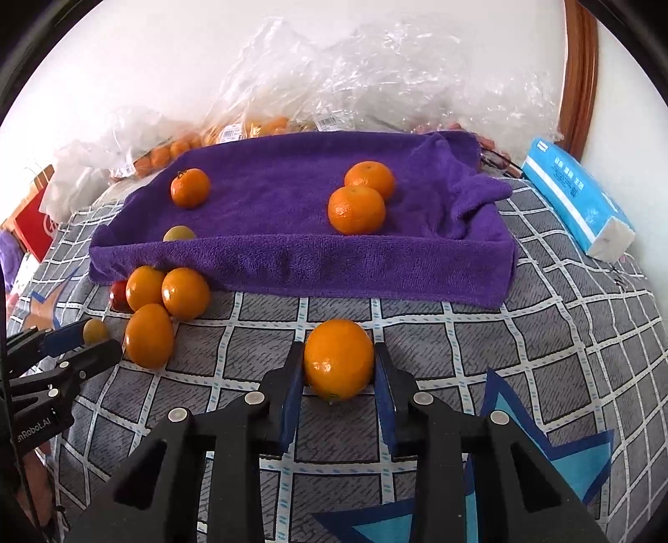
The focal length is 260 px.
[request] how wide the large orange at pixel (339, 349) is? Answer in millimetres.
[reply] 29 millimetres
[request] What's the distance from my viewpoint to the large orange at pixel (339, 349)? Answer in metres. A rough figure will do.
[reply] Somewhere near 0.10 metres.
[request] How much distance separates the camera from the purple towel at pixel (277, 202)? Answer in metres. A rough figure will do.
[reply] Maybe 0.21 metres.
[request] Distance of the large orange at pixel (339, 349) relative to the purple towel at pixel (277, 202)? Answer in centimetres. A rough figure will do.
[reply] Best guess: 16 centimetres.
